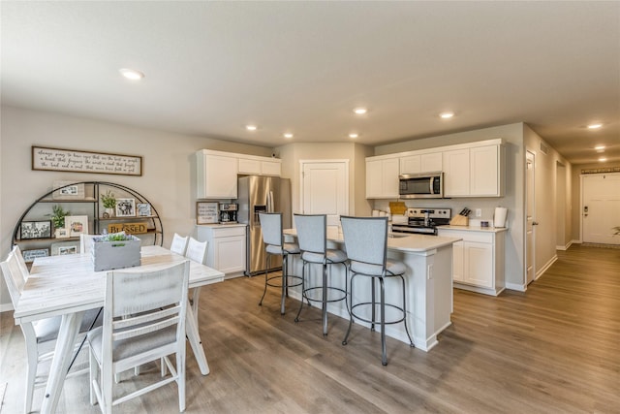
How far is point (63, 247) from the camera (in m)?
3.680
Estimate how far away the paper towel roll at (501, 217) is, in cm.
417.6
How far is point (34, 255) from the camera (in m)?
3.520
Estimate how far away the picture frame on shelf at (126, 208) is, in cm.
415.6
